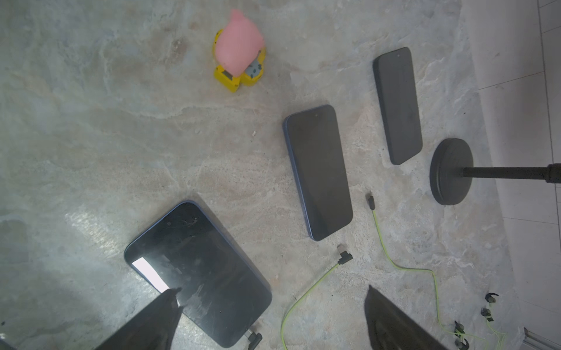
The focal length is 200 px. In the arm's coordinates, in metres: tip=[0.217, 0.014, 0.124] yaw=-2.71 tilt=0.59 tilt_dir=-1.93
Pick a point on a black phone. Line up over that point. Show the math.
Black phone: at (394, 75)
Where the gripper would land: (225, 227)
Error right in the image ≈ 0.236 m
Error up in the image ≈ 0.179 m
Image right, in the arm's axes = (cos(yaw), sin(yaw)) = (cos(-2.71), sin(-2.71)) = (-0.908, -0.418)
Image up, in the arm's axes = (-sin(yaw), cos(yaw)) = (0.418, -0.908)
Move = error right · image right + error up · image up = 0.236 · (-0.908, -0.418) + 0.179 · (0.418, -0.908) = (-0.139, -0.261) m
Target = tip + move = (0.217, 0.014) + (-0.139, -0.261) = (0.078, -0.247) m
Length of the move = √((-0.139)² + (-0.261)²) = 0.296 m
Already lined up (within 0.02 m)? 0.296 ≥ 0.02, so no
